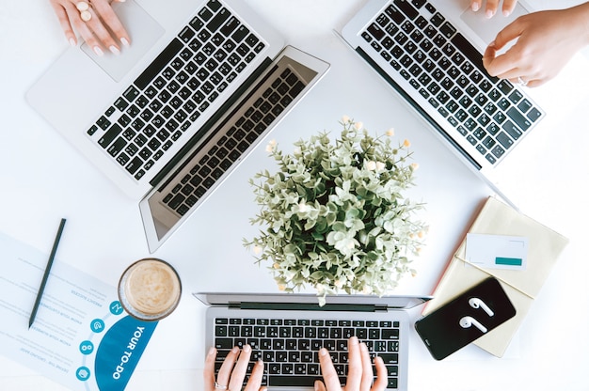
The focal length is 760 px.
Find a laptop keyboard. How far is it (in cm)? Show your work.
Position in the image: (305, 346)
Edge pixels: (214, 342), (397, 348)
Size in the image = sqrt((397 - 214)^2 + (348 - 342)^2) = 183 px
Real size ≈ 26.7 cm
Depth = focal length * real size / size in the image = 760 * 26.7 / 183 = 110.9 cm
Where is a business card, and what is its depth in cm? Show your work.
Position in the image: (497, 251)
Edge pixels: (467, 248), (527, 255)
Size in the image = sqrt((527 - 467)^2 + (255 - 248)^2) = 60 px
Real size ≈ 8.9 cm
Depth = focal length * real size / size in the image = 760 * 8.9 / 60 = 112.7 cm
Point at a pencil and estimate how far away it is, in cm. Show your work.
Position in the image: (46, 273)
Edge pixels: (29, 328), (64, 219)
Size in the image = sqrt((64 - 29)^2 + (328 - 219)^2) = 114 px
Real size ≈ 16.8 cm
Depth = focal length * real size / size in the image = 760 * 16.8 / 114 = 112.0 cm
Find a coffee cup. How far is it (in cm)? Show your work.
Position in the image: (150, 289)
Edge pixels: (123, 307), (175, 272)
Size in the image = sqrt((175 - 123)^2 + (307 - 272)^2) = 63 px
Real size ≈ 9.3 cm
Depth = focal length * real size / size in the image = 760 * 9.3 / 63 = 112.2 cm
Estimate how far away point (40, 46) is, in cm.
110.1
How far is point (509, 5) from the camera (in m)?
1.06
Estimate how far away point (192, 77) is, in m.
1.07
